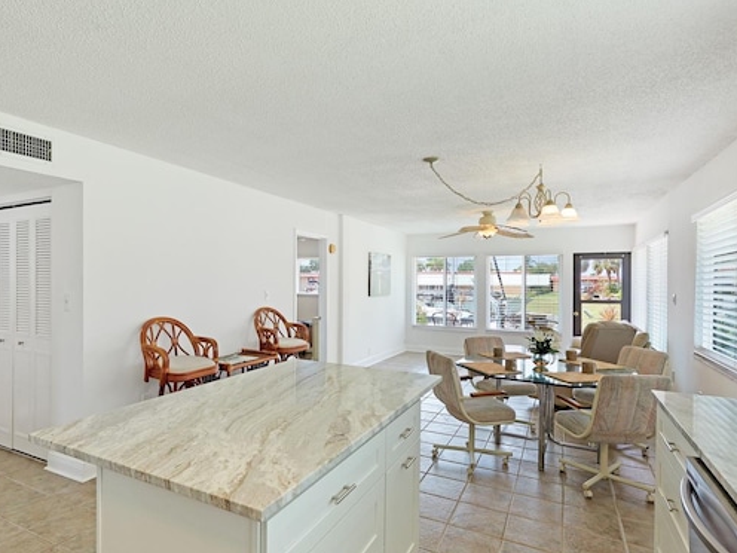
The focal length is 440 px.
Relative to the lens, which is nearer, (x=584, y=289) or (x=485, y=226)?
(x=485, y=226)

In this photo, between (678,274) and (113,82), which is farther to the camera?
(678,274)

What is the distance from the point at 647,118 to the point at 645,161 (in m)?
1.13

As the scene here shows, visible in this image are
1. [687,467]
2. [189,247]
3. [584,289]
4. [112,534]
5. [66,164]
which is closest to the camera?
[112,534]

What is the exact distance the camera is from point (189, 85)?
7.54ft

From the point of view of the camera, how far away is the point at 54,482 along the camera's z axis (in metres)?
2.97

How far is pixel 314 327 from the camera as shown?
21.8ft

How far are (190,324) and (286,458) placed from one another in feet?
10.2

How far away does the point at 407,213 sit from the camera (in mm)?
6437

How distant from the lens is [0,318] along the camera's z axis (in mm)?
3585

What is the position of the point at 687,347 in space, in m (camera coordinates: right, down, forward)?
(3.03, 0.68, 4.46)

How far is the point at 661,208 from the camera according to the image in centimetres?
565

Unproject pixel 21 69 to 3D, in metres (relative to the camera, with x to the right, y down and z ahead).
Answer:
(-1.70, -1.01, 2.08)

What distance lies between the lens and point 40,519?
8.17 ft

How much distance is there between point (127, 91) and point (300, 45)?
1.11 metres

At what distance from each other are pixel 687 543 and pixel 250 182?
13.6ft

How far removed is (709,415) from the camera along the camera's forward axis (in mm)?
1910

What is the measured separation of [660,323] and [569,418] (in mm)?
3254

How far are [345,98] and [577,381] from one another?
247 cm

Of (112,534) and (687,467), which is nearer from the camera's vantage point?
(112,534)

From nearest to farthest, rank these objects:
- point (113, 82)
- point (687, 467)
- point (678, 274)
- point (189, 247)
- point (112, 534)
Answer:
point (112, 534) → point (687, 467) → point (113, 82) → point (189, 247) → point (678, 274)

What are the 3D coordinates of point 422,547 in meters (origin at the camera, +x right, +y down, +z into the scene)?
(0.28, 1.46, 2.38)

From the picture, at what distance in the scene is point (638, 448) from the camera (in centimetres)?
392
